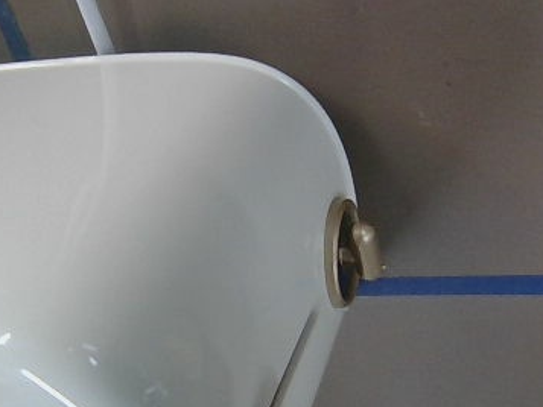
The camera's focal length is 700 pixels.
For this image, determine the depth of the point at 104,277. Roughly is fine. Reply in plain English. The point at 104,277 is at a depth of 161 mm.
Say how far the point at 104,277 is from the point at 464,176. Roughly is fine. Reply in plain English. As the crow flies, the point at 104,277 to the point at 464,176 is 158 mm.
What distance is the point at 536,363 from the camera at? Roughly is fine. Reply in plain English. The range from the camera to the point at 536,363 is 306 mm.
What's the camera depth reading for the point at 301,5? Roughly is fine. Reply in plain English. The range from the camera to the point at 301,5 is 254 mm.
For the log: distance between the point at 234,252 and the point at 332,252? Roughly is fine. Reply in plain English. The segment joining the point at 234,252 and the point at 332,252 has a length of 55 mm.
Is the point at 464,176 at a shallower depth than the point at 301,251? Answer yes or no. No
